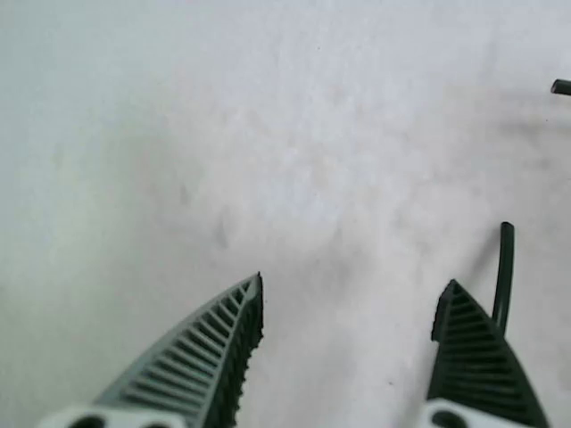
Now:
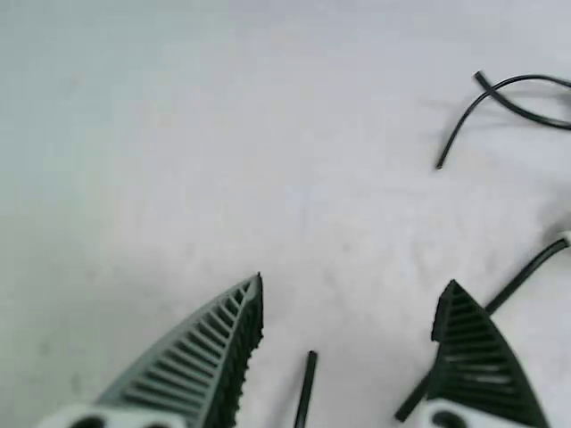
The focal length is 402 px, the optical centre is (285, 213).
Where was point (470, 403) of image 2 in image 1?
on the gripper
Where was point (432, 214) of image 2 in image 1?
out of view
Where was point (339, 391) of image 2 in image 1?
[531, 279]
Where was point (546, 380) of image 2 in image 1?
out of view
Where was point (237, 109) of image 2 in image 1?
out of view
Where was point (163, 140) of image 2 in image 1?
out of view
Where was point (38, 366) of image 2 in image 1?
[169, 221]
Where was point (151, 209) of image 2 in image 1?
[281, 47]
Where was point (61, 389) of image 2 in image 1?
[193, 245]
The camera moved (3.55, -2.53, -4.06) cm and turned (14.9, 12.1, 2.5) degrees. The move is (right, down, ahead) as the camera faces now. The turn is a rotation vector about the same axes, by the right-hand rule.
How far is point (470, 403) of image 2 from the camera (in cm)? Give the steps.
Same point in image 1: it moves with the camera, so can't triangulate
Estimated depth ≈ 8.6 cm
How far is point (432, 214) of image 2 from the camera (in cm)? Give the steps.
Same point in image 1: out of view, so can't triangulate
Estimated depth ≈ 24.4 cm
